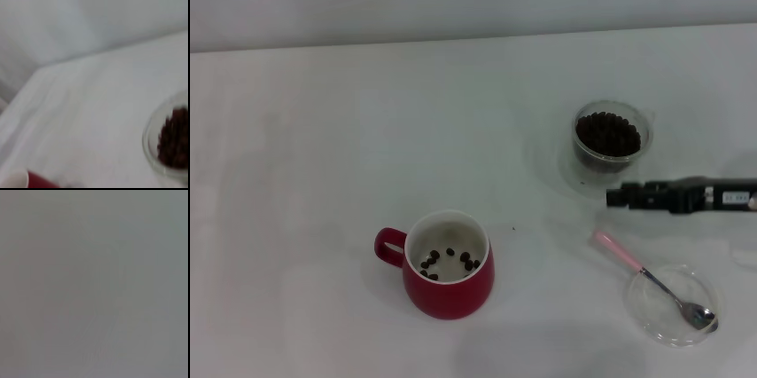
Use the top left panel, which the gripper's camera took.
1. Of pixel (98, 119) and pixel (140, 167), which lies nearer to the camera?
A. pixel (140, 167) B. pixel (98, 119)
A. pixel (140, 167)
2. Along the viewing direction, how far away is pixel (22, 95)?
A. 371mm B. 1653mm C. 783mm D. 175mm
C. 783mm
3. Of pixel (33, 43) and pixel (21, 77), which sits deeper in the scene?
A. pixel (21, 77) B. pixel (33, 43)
A. pixel (21, 77)
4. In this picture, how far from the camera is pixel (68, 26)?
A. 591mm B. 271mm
A. 591mm
